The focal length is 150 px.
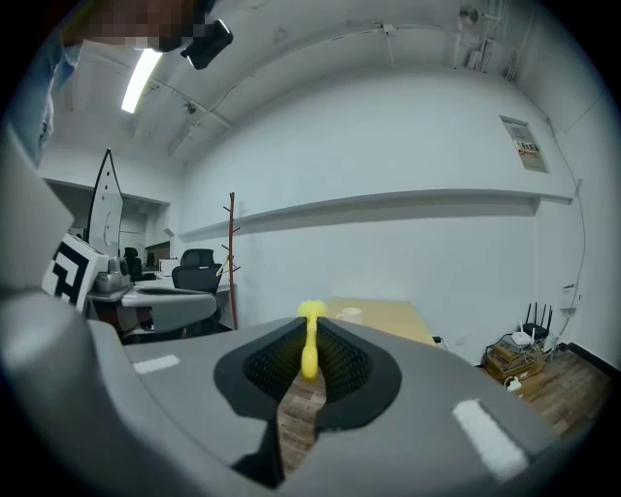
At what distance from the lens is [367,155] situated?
89.3cm

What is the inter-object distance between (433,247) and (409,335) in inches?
25.50

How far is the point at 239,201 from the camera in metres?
1.41

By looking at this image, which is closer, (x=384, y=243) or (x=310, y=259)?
(x=384, y=243)

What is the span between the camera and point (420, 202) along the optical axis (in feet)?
2.81

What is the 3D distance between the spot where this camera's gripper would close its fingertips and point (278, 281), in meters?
1.29

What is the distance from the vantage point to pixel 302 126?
3.719 feet

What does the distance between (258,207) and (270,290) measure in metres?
0.81

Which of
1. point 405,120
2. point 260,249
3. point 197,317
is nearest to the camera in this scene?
point 197,317

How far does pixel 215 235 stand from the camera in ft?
5.92

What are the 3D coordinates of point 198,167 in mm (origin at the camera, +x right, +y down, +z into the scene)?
(-2014, -1388, 2033)

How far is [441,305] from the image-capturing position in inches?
30.26

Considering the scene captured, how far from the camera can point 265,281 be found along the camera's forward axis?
1.40m

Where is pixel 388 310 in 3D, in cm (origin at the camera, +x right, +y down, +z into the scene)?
(45.4, 38.3, 77.0)

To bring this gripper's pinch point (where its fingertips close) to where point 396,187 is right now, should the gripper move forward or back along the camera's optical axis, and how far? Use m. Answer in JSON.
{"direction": "forward", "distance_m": 0.705}

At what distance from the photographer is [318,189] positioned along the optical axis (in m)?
1.04

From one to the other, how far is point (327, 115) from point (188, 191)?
2642 mm

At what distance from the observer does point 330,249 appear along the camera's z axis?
113.3 cm

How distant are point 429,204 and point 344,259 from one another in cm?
72.8

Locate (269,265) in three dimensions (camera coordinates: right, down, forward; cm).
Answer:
(-41.5, 19.4, 138.5)

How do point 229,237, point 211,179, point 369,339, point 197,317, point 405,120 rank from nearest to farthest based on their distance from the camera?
point 369,339, point 197,317, point 405,120, point 229,237, point 211,179

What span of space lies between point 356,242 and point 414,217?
0.45 metres

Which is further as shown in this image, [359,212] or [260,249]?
[260,249]

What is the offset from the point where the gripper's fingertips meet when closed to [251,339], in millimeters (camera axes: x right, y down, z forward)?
(-25, -3, -40)

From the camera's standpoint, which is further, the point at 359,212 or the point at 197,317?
the point at 359,212

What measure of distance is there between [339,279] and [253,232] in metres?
1.00

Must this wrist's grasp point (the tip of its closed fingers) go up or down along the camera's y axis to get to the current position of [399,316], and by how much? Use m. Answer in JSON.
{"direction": "down", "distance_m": 0.326}
